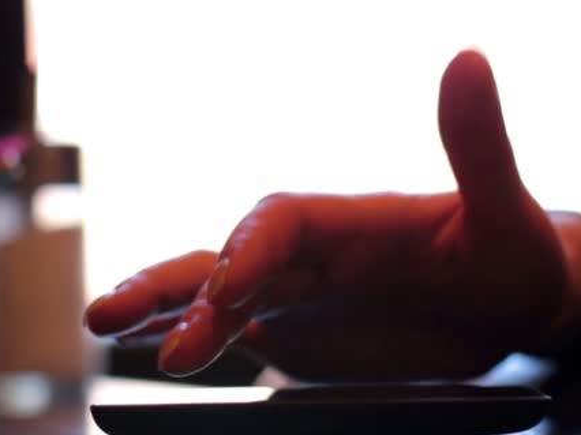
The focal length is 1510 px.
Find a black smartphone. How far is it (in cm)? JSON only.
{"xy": [329, 412], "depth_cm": 44.5}
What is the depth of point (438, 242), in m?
0.529
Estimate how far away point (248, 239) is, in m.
0.463
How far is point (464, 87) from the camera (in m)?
0.477
